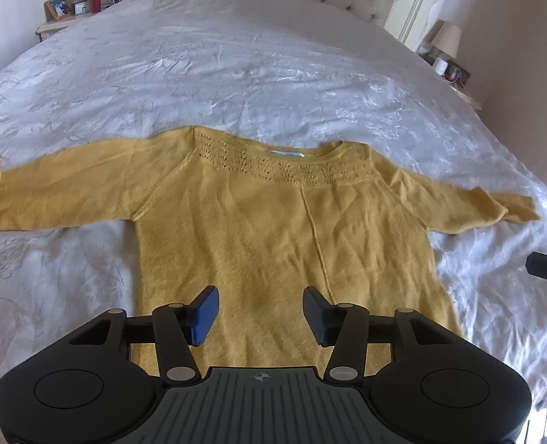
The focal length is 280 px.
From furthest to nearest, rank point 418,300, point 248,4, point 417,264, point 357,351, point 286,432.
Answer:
point 248,4
point 417,264
point 418,300
point 357,351
point 286,432

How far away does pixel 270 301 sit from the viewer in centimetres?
26.2

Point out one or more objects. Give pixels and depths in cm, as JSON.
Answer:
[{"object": "white bedspread", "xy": [227, 75], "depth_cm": 52.9}]

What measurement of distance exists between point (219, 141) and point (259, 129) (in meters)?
0.077

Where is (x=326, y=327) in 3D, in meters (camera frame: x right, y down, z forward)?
(0.021, 0.042, 0.102)

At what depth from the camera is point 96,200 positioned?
0.279m

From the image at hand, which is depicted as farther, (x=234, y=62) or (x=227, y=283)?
(x=234, y=62)

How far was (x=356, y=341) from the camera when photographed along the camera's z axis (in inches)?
3.02

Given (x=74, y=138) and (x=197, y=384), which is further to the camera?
(x=74, y=138)

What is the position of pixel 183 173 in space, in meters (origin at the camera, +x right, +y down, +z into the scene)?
(-0.115, -0.062, 0.334)

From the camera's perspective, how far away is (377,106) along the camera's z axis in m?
0.619

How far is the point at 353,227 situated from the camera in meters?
0.342

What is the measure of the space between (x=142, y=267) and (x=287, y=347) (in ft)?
0.531

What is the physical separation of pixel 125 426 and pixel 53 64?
80.9 cm

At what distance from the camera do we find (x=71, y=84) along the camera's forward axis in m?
0.415

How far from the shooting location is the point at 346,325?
88 millimetres

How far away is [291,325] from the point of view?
0.252 metres

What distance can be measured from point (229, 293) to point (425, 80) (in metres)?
1.182
